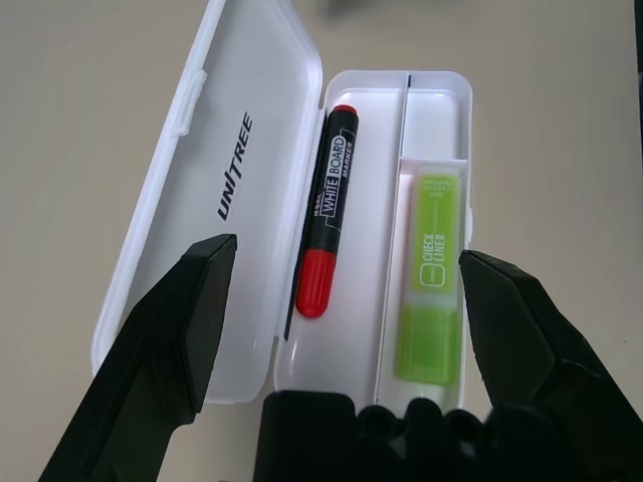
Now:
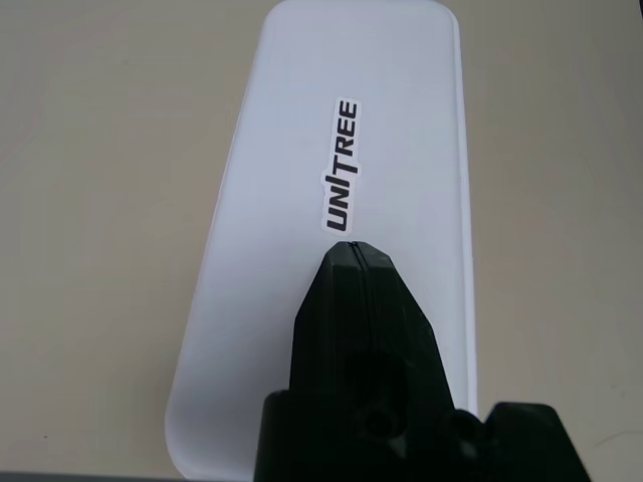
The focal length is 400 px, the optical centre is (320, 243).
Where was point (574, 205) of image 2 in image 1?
[559, 247]
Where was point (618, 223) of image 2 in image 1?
[590, 261]
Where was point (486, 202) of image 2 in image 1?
[495, 244]
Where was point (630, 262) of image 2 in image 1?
[595, 291]
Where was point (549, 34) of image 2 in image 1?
[552, 107]
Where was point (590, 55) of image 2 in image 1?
[583, 126]
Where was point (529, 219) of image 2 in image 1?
[525, 257]
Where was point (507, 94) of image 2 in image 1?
[516, 159]
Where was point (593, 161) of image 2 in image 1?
[577, 213]
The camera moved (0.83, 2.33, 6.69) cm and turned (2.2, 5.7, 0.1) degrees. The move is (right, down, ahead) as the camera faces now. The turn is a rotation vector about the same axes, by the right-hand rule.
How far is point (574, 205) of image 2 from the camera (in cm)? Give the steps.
In image 1: (559, 247)
Lens distortion: small
Without the rotation = (559, 247) rotated by (-2.2, -5.7, -0.1) degrees = (508, 261)
Disparity in x = 508 - 574 = -66 px
Pixels from centre = 508 - 320 = 188 px
Depth = (focal length · move right - pixels from centre · move ahead) / disparity = (400 · 0.83 - 188 · 6.69) / (-66) = (332 - 1257.72) / (-66) = -925.72 / (-66) = 14.0 cm
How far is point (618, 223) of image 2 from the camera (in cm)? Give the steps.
In image 1: (590, 261)
Lens distortion: small
Without the rotation = (590, 261) rotated by (-2.2, -5.7, -0.1) degrees = (536, 275)
Disparity in x = 536 - 618 = -82 px
Pixels from centre = 536 - 320 = 216 px
Depth = (focal length · move right - pixels from centre · move ahead) / disparity = (400 · 0.83 - 216 · 6.69) / (-82) = (332 - 1445.04) / (-82) = -1113.04 / (-82) = 13.6 cm
